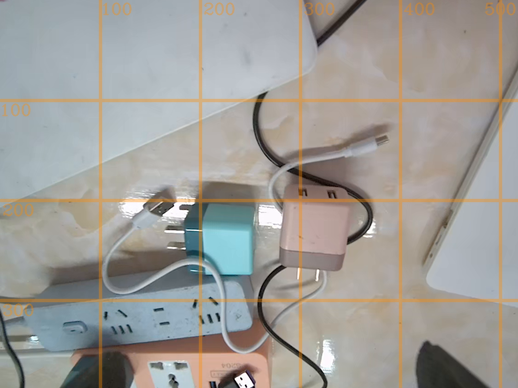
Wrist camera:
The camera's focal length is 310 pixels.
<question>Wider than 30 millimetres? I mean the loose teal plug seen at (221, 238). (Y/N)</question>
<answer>Y</answer>
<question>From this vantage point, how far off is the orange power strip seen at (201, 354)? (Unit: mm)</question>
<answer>Somewhere near 238 millimetres.</answer>
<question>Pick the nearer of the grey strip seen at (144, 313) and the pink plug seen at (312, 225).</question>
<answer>That would be the pink plug.</answer>
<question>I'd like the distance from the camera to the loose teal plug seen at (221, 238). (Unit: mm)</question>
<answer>202 millimetres from the camera.</answer>
